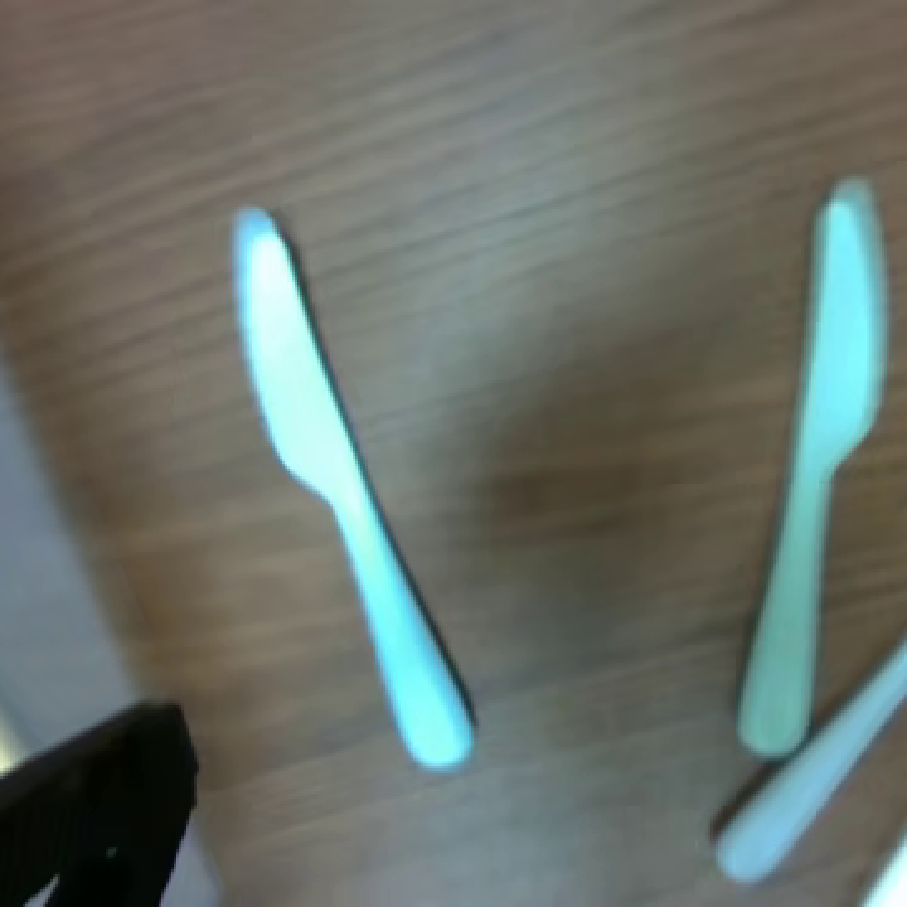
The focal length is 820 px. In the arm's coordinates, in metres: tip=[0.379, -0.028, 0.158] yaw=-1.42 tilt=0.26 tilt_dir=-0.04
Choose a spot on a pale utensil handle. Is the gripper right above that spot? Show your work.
Pale utensil handle: at (419, 684)
Spot straight below the gripper: (542, 467)
Error right in the image ≈ -0.042 m
Error up in the image ≈ -0.074 m
Image right, in the arm's axes = (cos(yaw), sin(yaw)) = (cos(-1.42), sin(-1.42)) = (0.150, -0.989)
Image up, in the arm's axes = (-sin(yaw), cos(yaw)) = (0.989, 0.150)
Move = error right × image right + error up × image up = -0.042 × (0.150, -0.989) + (-0.074) × (0.989, 0.150) = (-0.079, 0.030) m
Target = tip + move = (0.379, -0.028) + (-0.079, 0.030) = (0.300, 0.002) m
Length of the move = √((-0.079)² + 0.030²) = 0.085 m
Lined up (within 0.02 m)? 0.085 ≥ 0.02, so no
